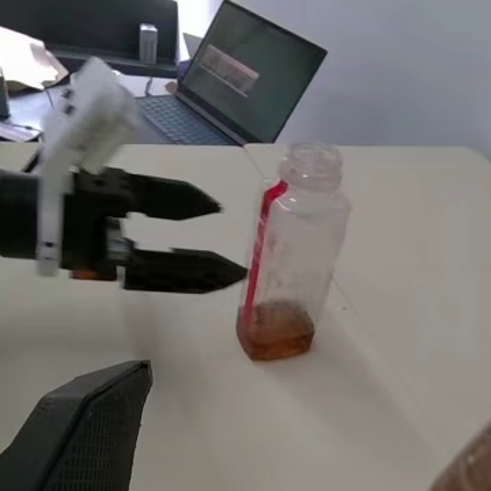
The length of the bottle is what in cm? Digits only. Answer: 15.5
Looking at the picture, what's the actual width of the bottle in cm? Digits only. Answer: 5.6
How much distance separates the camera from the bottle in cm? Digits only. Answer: 32.6
